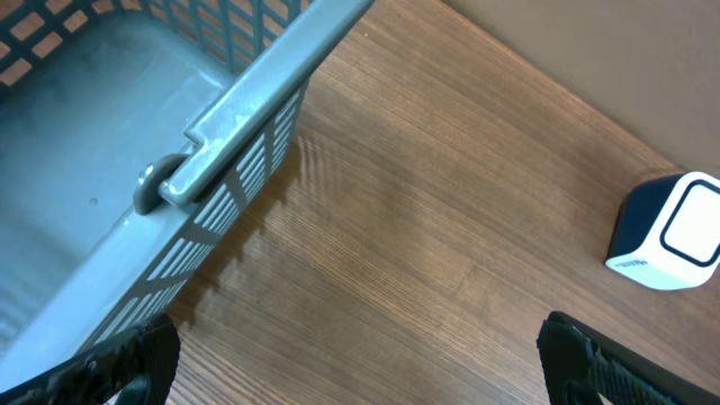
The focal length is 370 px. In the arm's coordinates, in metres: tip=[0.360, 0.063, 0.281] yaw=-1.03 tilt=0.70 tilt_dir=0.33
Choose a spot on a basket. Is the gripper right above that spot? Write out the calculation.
Basket: pixel (225, 113)
Going straight down, the gripper lands at: (308, 299)
Error right in the picture ≈ -0.040 m
Error up in the picture ≈ 0.064 m
Picture right, in the arm's axes = (cos(yaw), sin(yaw)) = (cos(-1.03), sin(-1.03)) = (0.515, -0.857)
Picture up, in the arm's axes = (-sin(yaw), cos(yaw)) = (0.857, 0.515)
Move = error right × picture right + error up × picture up = -0.040 × (0.515, -0.857) + 0.064 × (0.857, 0.515) = (0.034, 0.067) m
New position = tip + move = (0.360, 0.063) + (0.034, 0.067) = (0.394, 0.130) m
Length of the move = √(0.034² + 0.067²) = 0.075 m
Lined up (within 0.02 m)? 0.075 ≥ 0.02, so no
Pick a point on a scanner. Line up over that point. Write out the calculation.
Scanner: pixel (669, 230)
Going straight down, the gripper lands at: (308, 299)
Error right in the picture ≈ 0.383 m
Error up in the picture ≈ 0.076 m
Picture right, in the arm's axes = (cos(yaw), sin(yaw)) = (cos(-1.03), sin(-1.03)) = (0.515, -0.857)
Picture up, in the arm's axes = (-sin(yaw), cos(yaw)) = (0.857, 0.515)
Move = error right × picture right + error up × picture up = 0.383 × (0.515, -0.857) + 0.076 × (0.857, 0.515) = (0.262, -0.289) m
New position = tip + move = (0.360, 0.063) + (0.262, -0.289) = (0.622, -0.226) m
Length of the move = √(0.262² + (-0.289)²) = 0.390 m
Lined up before moving (within 0.02 m)? 0.390 ≥ 0.02, so no
